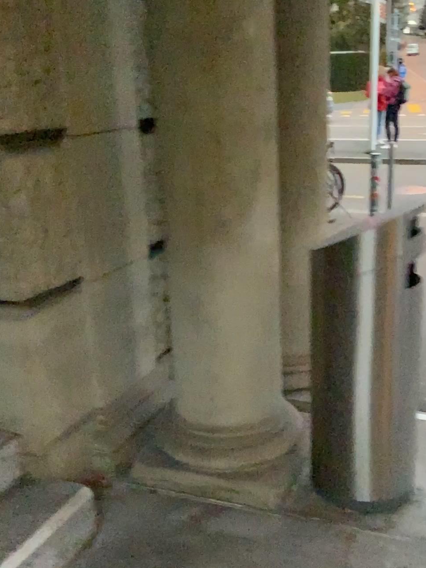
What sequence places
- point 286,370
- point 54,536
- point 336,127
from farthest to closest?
point 336,127 → point 286,370 → point 54,536

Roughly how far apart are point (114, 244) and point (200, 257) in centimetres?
43

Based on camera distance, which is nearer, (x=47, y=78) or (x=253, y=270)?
(x=47, y=78)

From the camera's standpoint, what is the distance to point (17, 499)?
2.28 meters

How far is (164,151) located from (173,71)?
0.27 meters

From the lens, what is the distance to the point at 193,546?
2242 millimetres

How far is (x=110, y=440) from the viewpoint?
2.67 m

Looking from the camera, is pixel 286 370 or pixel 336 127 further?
pixel 336 127

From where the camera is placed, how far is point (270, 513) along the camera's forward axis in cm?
240

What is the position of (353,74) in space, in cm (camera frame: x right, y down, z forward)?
(58, -87, 292)

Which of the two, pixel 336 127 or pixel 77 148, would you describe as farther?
pixel 336 127

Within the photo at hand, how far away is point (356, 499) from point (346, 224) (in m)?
1.20

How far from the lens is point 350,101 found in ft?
9.61

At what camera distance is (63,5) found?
2262mm

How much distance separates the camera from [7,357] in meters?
2.38

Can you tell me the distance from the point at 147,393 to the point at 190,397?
0.33 meters

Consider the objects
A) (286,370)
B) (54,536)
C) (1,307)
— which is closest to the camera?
(54,536)

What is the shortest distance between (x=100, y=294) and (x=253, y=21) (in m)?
1.10

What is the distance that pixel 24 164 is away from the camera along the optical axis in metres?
2.19

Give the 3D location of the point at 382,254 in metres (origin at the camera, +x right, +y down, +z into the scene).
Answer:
(0.52, -0.09, 2.15)

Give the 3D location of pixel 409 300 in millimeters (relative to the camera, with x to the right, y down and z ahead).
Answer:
(635, 54, 2247)

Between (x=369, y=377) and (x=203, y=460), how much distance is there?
69 centimetres

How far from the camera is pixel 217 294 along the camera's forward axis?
7.82ft
